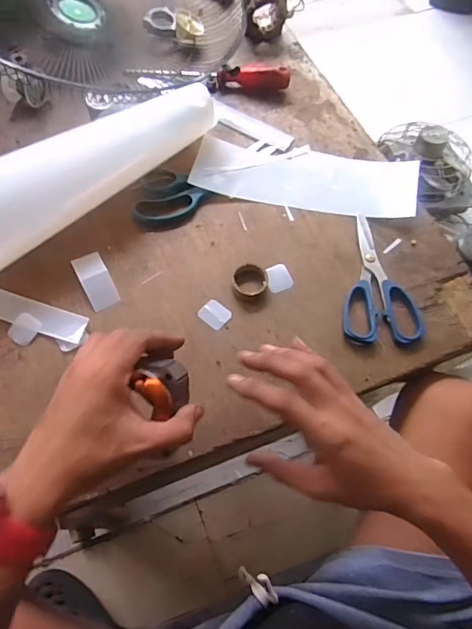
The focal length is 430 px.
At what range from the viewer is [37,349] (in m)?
0.457

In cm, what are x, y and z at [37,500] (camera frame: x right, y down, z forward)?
(-13.4, 12.4, 27.9)

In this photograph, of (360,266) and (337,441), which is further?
(360,266)

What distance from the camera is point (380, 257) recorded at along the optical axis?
0.531m

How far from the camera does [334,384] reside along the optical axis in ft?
1.158

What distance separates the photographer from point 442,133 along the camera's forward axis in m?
1.286

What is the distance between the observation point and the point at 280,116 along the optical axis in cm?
63.1

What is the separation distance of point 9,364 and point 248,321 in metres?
0.265

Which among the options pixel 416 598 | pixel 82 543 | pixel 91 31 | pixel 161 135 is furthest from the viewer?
pixel 82 543

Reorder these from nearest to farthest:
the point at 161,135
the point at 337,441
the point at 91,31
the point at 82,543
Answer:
the point at 337,441 → the point at 161,135 → the point at 91,31 → the point at 82,543

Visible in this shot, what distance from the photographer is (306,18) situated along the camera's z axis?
2.081 m

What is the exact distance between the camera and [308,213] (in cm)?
56.1

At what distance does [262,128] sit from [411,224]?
0.803 ft

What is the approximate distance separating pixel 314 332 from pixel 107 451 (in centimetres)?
26.9

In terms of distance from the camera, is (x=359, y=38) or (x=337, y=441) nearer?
(x=337, y=441)

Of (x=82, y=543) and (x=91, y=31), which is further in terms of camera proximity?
(x=82, y=543)

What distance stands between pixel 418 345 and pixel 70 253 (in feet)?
1.360

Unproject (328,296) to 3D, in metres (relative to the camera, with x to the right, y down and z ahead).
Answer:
(0.106, -0.022, 0.510)

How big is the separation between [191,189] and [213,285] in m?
0.134

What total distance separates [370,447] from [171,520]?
63.7cm

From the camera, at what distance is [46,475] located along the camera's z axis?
28.5cm

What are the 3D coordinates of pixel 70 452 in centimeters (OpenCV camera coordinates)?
(-11.6, 9.6, 29.2)

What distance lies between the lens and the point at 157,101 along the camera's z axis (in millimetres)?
529
